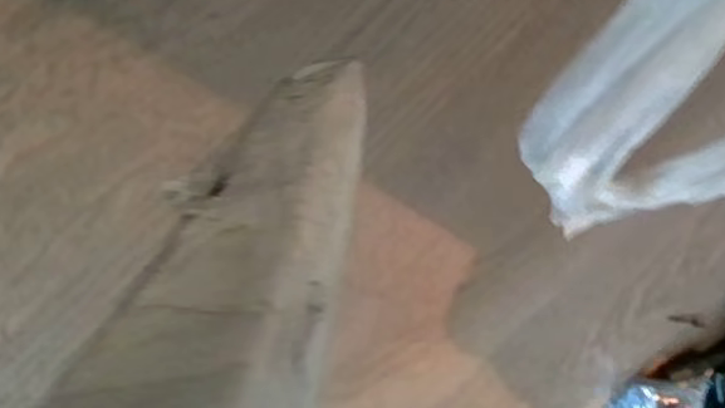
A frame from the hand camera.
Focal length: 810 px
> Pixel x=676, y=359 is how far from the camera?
About 1.054 m
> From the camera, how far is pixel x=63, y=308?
About 0.567 m
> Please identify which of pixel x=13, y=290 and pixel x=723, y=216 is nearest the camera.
Pixel x=13, y=290
